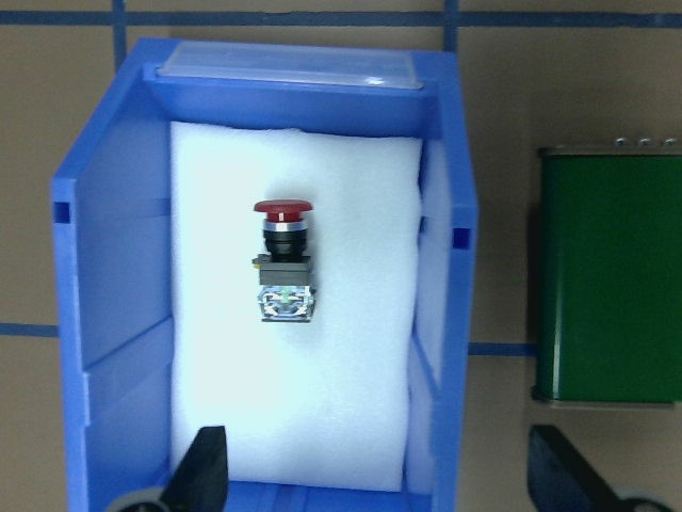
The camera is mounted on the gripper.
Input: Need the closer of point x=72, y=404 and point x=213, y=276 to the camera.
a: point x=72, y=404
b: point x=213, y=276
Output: a
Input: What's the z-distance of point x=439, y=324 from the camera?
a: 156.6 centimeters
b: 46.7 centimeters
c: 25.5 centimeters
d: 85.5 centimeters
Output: c
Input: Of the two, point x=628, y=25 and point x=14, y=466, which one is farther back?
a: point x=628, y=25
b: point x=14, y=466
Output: b
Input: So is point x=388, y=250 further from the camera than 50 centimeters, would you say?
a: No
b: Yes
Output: a
